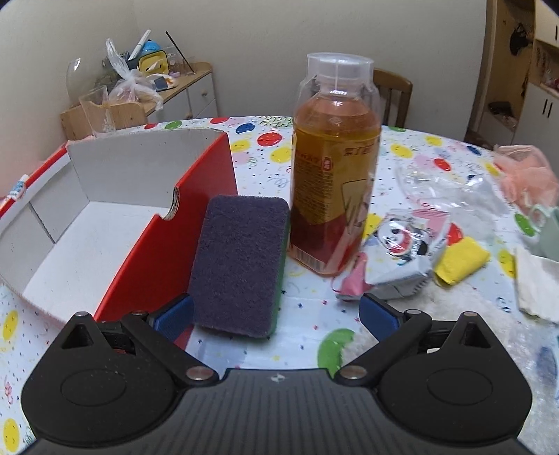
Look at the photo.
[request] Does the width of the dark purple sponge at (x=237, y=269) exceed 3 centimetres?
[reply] yes
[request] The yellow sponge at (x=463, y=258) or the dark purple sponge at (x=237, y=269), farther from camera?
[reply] The yellow sponge is deeper.
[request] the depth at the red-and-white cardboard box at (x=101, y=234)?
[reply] It's roughly 29 centimetres from the lens.
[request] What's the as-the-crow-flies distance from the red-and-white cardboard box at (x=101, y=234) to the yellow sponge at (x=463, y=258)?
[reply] My estimate is 43 centimetres.
